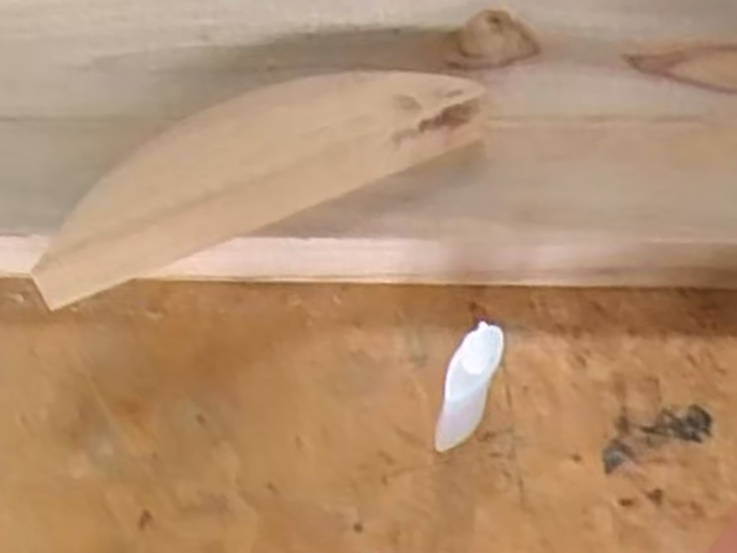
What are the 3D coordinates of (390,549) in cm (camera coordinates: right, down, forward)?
(1.1, 13.9, 53.3)

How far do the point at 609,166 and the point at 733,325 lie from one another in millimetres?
113

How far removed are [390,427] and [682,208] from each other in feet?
0.663

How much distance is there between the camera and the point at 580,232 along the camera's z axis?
580 mm

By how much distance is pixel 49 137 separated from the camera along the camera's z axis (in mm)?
640

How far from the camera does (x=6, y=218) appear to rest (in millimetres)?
604

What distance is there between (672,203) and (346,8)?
0.228 metres

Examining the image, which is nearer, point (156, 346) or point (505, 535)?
point (505, 535)

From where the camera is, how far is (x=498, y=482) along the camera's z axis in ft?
1.808

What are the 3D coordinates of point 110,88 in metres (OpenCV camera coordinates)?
(-0.163, -0.118, 0.654)

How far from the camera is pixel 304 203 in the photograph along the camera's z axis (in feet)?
1.927

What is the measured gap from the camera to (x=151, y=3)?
2.121 ft

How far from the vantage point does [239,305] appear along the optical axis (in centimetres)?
61.6

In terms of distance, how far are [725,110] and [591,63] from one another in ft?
0.270

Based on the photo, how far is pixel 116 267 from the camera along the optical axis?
1.842 ft

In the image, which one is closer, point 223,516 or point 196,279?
point 223,516

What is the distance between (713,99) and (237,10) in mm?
292

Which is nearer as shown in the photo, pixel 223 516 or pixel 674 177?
pixel 223 516

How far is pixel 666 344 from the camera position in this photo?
595 mm

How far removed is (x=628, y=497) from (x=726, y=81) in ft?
0.844

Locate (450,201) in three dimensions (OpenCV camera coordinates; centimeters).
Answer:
(4.6, -4.2, 59.1)
